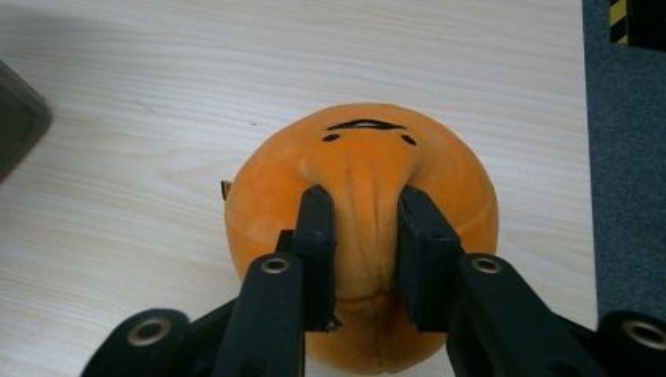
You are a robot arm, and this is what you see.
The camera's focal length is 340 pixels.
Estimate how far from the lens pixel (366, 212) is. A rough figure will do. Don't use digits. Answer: nine centimetres
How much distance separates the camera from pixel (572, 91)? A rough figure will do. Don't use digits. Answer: twenty-seven centimetres
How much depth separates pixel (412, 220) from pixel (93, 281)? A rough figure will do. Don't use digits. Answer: fourteen centimetres
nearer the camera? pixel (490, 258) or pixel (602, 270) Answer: pixel (490, 258)
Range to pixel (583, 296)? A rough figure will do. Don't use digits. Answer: twenty-one centimetres
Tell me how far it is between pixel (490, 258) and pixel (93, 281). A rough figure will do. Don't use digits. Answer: twenty-five centimetres
